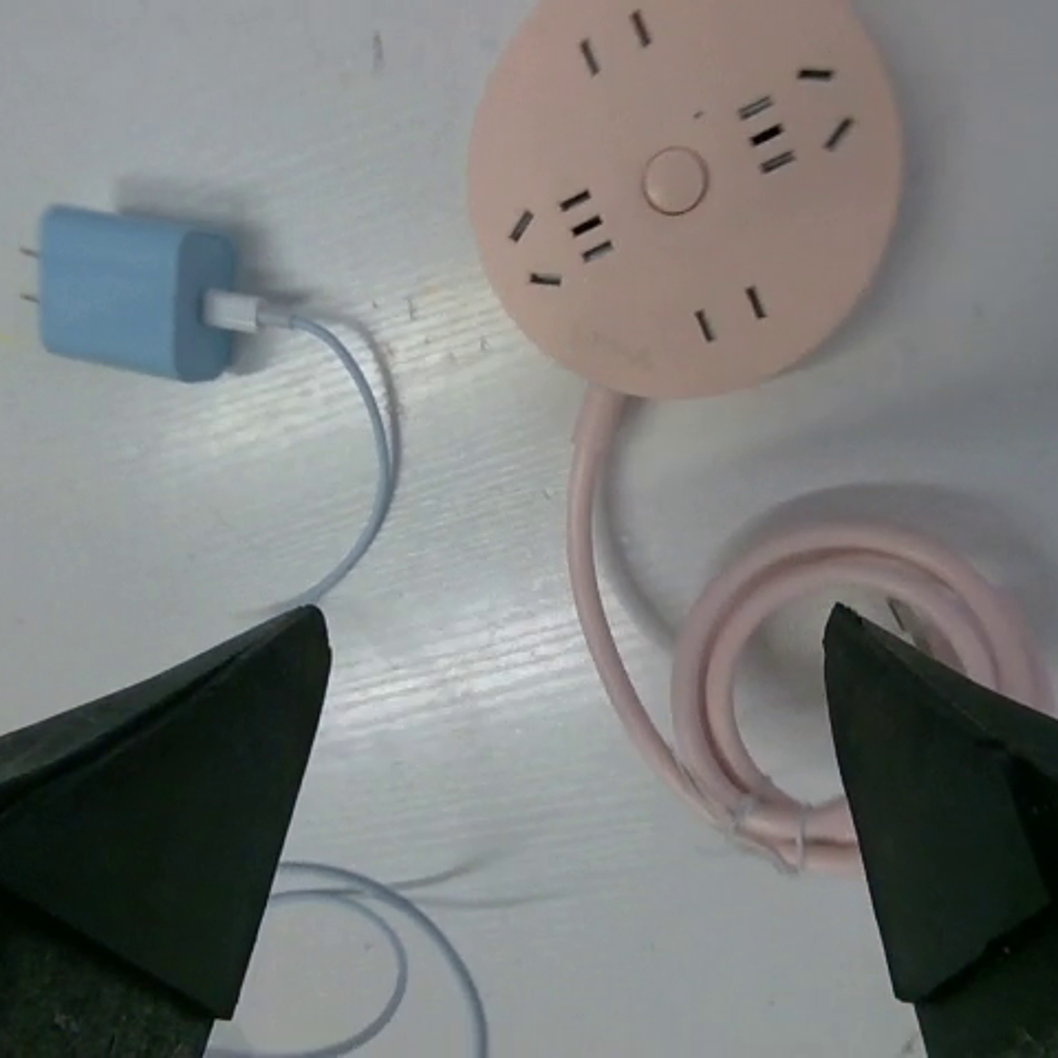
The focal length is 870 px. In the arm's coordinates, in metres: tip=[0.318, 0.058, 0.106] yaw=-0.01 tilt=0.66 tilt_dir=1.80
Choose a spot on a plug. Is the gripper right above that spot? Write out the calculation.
Plug: at (126, 281)
Going straight down, the gripper lands at: (653, 506)
Gap right in the image ≈ -0.136 m
Gap up in the image ≈ 0.063 m
Image right, in the arm's axes = (cos(yaw), sin(yaw)) = (cos(-0.01), sin(-0.01)) = (1.000, -0.010)
Image up, in the arm's axes = (-sin(yaw), cos(yaw)) = (0.010, 1.000)
Move = gap right * image right + gap up * image up = -0.136 * (1.000, -0.010) + 0.063 * (0.010, 1.000) = (-0.135, 0.064) m
Goal = tip + move = (0.318, 0.058) + (-0.135, 0.064) = (0.183, 0.122) m
Distance to move = sqrt((-0.135)^2 + 0.064^2) = 0.149 m
Lined up (within 0.02 m)? 0.149 >= 0.02, so no
